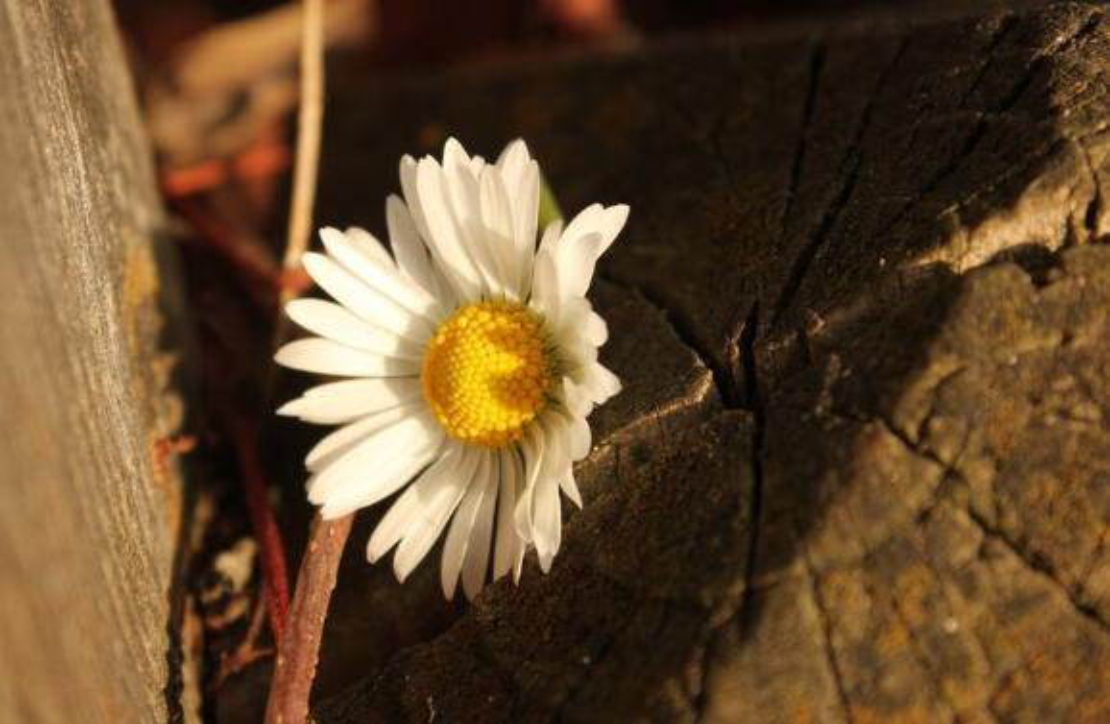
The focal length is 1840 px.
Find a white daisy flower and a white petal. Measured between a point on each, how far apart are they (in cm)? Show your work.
White daisy flower: pixel (458, 365), depth ≈ 9.9 cm
White petal: pixel (469, 216), depth ≈ 9.8 cm
Offset in the image plane ≈ 0.8 cm
Depth offset = 9.9 − 9.8 = 0.1 cm
Total distance = √(offset in the image plane² + depth offset²) = √(0.8² + 0.1²) = 0.8 cm
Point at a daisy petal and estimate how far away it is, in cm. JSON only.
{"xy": [463, 527], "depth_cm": 9.9}
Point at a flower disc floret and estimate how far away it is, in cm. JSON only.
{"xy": [486, 373], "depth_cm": 9.8}
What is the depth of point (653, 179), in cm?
11.3
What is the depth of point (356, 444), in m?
0.101
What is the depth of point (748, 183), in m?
0.105
